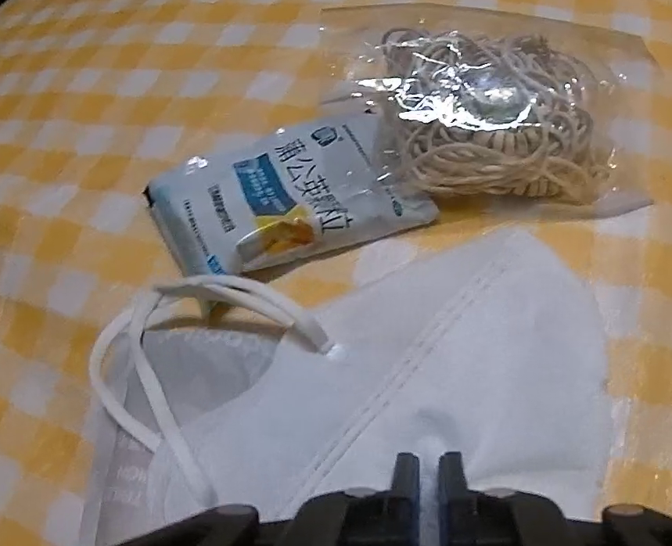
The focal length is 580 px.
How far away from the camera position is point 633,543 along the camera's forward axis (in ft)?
0.216

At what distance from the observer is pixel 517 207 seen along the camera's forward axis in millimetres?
197

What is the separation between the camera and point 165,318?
0.192 m

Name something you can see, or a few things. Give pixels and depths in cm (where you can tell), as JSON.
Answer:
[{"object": "blue-and-white sachet", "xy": [280, 204], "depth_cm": 19.9}, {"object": "white folded fabric face mask", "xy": [452, 345]}]

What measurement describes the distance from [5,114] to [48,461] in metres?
0.216

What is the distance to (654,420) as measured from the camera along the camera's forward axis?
147 millimetres

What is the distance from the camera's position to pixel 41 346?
206 mm

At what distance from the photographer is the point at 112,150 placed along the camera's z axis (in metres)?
0.254

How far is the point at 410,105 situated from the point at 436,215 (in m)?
0.040

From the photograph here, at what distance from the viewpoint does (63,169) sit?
0.835 ft

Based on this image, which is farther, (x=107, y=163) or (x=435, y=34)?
(x=107, y=163)

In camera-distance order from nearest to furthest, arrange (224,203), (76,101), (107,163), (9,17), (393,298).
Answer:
(393,298)
(224,203)
(107,163)
(76,101)
(9,17)

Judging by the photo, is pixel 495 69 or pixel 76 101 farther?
pixel 76 101

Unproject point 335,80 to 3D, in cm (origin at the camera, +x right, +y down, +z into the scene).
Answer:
(-0.2, -8.6, 25.0)

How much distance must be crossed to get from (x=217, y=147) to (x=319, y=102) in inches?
1.85

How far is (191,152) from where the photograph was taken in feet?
0.792

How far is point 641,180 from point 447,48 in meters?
0.086

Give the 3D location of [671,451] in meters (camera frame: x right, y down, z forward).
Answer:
(0.095, 0.051, 0.141)
